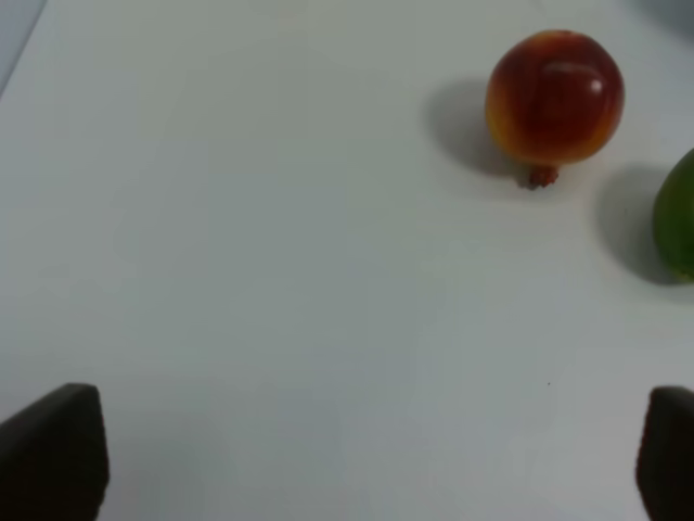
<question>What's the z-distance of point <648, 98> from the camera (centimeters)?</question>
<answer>47.0</answer>
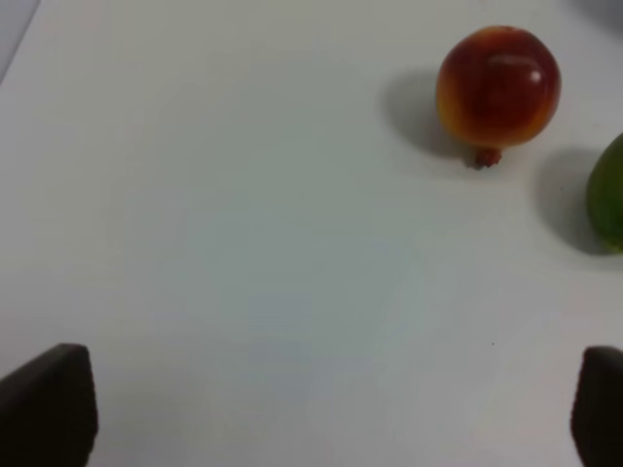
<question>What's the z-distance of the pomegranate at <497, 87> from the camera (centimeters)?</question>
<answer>37.1</answer>
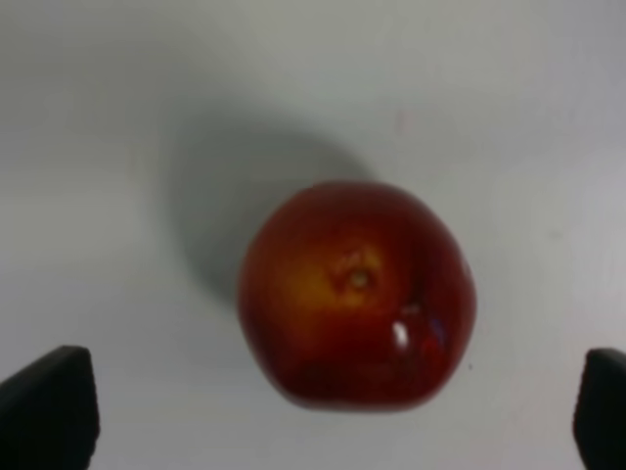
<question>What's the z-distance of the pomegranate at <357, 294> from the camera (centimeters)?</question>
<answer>14.6</answer>
